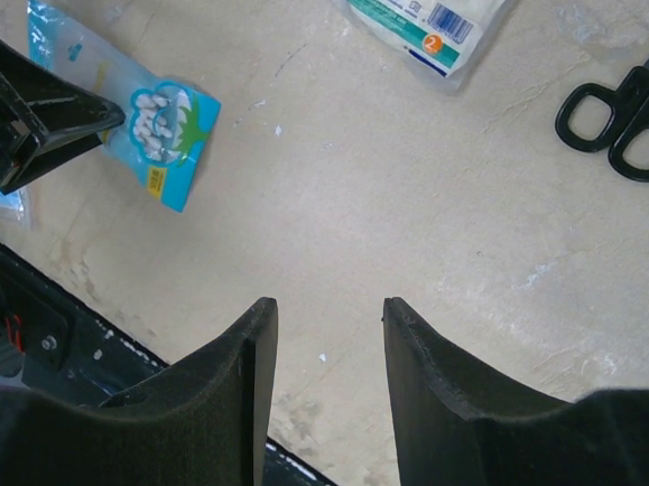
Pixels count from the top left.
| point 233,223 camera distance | 361 mm |
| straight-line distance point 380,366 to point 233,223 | 148 mm |
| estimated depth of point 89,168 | 405 mm |
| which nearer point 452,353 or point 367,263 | Point 452,353 |
